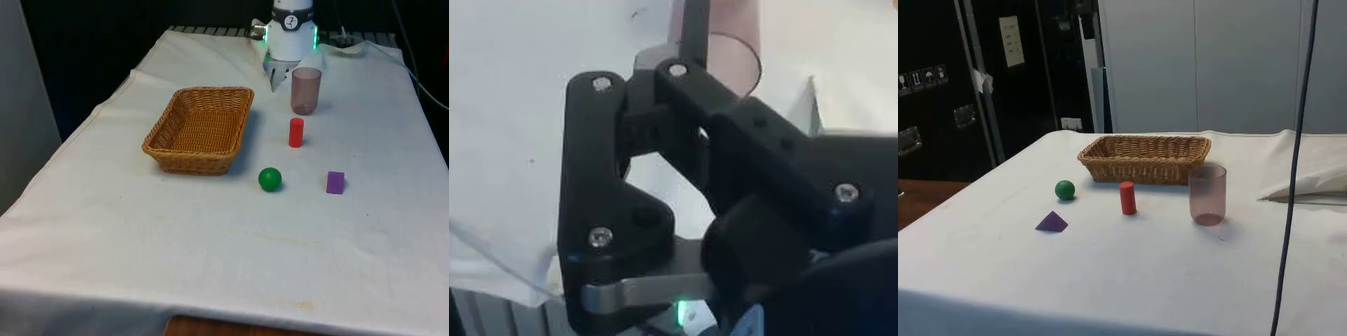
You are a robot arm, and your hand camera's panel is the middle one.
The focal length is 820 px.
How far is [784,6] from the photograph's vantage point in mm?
643

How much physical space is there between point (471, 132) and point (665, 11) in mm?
239

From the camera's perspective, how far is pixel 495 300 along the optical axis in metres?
1.019

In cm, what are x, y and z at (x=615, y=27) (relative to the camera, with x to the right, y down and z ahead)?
(-4.8, -11.5, 67.5)

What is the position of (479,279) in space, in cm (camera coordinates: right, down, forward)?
(-22.0, 12.7, 97.1)

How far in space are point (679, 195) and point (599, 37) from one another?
208 millimetres

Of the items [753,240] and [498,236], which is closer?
[753,240]

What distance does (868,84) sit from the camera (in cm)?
69.7

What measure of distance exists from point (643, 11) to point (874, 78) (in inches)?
8.02

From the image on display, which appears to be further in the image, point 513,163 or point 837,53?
point 513,163

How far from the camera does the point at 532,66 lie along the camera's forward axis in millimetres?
717

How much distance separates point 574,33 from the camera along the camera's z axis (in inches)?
26.92

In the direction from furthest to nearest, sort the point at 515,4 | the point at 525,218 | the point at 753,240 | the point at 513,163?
1. the point at 525,218
2. the point at 513,163
3. the point at 515,4
4. the point at 753,240

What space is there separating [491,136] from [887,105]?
0.366m

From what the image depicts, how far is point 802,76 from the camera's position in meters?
0.697

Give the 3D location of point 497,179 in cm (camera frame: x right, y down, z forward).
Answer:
(-17.4, 1.1, 83.6)

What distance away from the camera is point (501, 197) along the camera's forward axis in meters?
0.857

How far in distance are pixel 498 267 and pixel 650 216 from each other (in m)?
0.834

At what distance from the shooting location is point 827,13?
645 mm

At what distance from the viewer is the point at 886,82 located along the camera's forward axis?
2.273ft

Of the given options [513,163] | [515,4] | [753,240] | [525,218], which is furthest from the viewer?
[525,218]

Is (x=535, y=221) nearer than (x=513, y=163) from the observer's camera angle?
No

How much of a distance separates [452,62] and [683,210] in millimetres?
268
